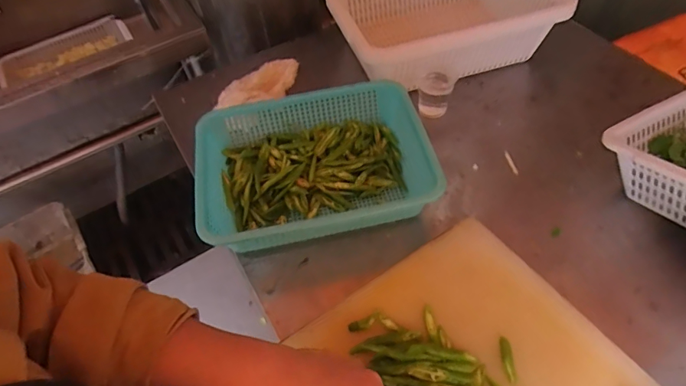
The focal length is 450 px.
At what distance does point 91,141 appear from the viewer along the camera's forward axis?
107.5cm

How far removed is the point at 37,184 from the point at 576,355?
183.7cm

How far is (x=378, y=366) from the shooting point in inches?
19.30

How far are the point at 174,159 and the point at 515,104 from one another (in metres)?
1.329

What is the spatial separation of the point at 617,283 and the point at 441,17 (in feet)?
2.097

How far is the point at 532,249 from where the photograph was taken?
0.598 meters

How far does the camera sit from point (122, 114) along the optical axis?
3.412 feet

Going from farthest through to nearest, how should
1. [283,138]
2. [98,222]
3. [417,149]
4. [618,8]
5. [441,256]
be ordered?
[98,222] → [618,8] → [283,138] → [417,149] → [441,256]

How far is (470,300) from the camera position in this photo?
53.0 centimetres

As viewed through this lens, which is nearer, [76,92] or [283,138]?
[283,138]

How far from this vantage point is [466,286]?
54.0 centimetres

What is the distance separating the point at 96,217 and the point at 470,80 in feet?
4.613

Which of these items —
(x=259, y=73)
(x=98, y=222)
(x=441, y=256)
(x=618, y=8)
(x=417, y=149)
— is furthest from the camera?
(x=98, y=222)

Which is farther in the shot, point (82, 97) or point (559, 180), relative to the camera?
point (82, 97)

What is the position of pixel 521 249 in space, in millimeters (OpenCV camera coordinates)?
(238, 75, 599)

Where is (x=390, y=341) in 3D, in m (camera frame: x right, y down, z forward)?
(0.053, 0.166, 0.503)

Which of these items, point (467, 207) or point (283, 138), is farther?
point (283, 138)

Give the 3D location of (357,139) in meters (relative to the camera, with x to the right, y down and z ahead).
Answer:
(0.022, -0.085, 0.711)

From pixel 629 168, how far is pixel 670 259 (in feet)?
0.415

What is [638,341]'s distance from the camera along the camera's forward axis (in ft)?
1.737

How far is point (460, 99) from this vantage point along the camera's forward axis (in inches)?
30.53

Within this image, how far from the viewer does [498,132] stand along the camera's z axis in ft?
2.419

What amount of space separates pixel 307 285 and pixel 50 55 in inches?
41.79
